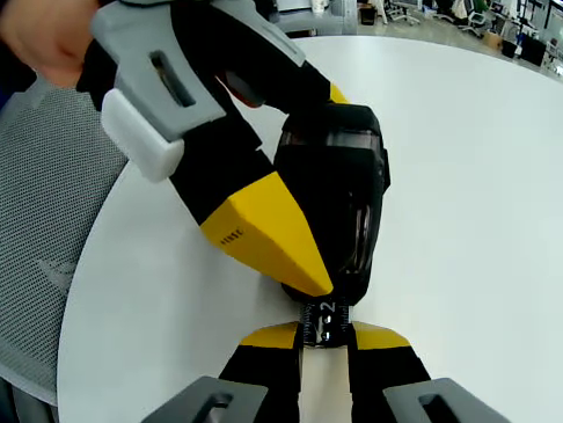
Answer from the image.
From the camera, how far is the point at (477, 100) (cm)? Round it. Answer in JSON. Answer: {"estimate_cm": 22}
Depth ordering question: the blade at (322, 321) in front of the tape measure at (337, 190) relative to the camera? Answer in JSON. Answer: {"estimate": false}
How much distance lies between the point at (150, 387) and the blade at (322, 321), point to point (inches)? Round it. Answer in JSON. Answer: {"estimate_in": 5}
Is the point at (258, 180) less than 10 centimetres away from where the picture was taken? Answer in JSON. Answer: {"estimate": true}
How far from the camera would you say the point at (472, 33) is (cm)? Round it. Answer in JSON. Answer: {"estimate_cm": 257}
